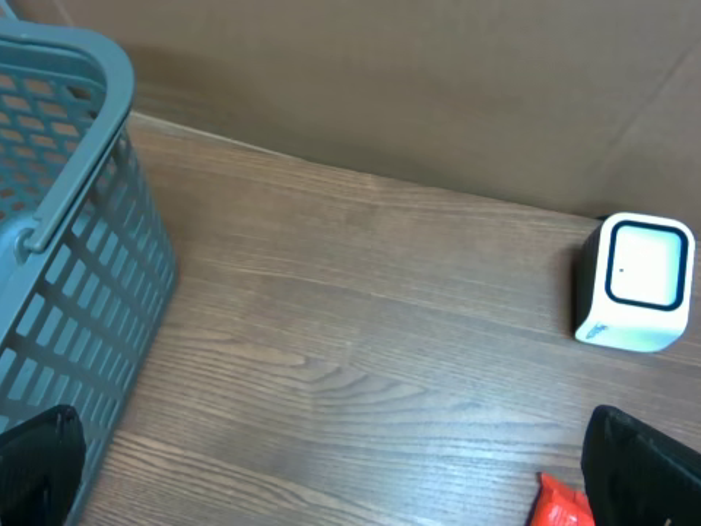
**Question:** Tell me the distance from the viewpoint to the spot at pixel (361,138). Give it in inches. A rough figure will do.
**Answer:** Approximately 23 in.

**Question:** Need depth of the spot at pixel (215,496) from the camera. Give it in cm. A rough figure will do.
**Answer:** Approximately 45 cm.

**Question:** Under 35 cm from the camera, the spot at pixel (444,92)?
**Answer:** No.

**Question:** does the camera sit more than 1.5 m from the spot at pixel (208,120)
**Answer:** No.

